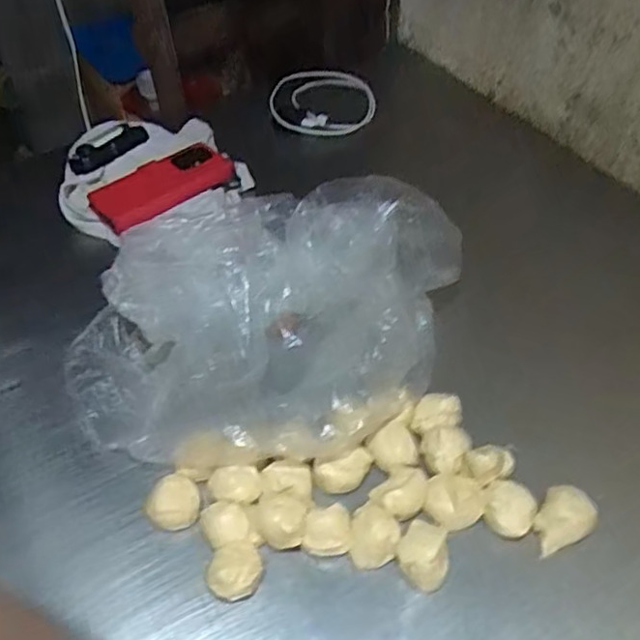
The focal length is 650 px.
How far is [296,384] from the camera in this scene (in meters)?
0.609

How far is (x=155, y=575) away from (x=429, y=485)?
0.770 feet

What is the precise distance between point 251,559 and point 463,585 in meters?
0.167

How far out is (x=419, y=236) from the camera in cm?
62.8

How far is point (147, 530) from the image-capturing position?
54.3 centimetres

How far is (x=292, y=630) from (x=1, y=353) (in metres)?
0.423

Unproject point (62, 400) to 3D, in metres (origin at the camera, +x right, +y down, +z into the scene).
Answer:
(-0.245, 0.077, 0.619)

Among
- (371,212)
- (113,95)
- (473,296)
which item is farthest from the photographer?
(113,95)

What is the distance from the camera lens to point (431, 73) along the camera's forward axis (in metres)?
0.986

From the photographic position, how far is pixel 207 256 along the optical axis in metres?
0.637

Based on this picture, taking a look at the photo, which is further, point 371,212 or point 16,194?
point 16,194

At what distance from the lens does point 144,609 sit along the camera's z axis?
499 mm

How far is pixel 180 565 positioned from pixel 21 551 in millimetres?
134

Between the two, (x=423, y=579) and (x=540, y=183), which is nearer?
(x=423, y=579)

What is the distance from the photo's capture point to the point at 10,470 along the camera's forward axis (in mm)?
590

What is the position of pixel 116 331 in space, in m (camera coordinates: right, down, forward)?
(-0.202, 0.011, 0.647)

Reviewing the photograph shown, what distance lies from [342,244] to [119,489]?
30.2 cm

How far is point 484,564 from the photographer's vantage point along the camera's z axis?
0.520m

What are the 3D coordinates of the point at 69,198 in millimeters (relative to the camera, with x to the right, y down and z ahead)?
(-306, -148, 794)

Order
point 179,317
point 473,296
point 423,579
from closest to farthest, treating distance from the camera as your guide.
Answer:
1. point 423,579
2. point 179,317
3. point 473,296

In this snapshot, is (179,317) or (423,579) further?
(179,317)

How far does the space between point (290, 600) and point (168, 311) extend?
9.94 inches

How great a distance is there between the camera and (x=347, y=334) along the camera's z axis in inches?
22.94
